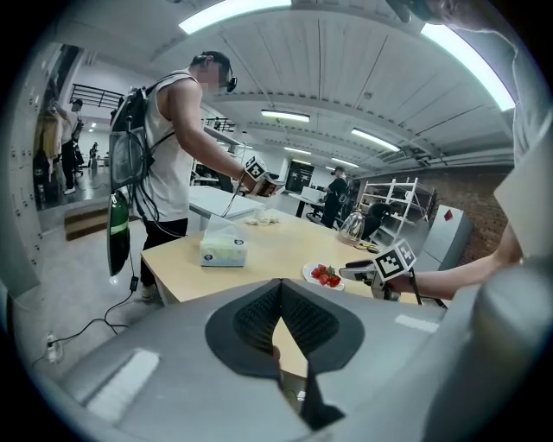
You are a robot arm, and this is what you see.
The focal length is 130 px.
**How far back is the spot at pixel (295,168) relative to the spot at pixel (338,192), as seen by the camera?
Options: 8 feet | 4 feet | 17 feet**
8 feet

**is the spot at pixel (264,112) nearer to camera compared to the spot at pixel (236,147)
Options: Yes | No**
Yes

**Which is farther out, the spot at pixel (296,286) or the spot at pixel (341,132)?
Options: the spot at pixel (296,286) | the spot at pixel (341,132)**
the spot at pixel (341,132)

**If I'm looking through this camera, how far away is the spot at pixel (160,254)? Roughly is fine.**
1 foot.

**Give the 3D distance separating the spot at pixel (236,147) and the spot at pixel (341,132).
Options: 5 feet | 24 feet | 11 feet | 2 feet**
11 feet

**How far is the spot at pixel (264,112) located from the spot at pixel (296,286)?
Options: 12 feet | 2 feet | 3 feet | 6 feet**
12 feet

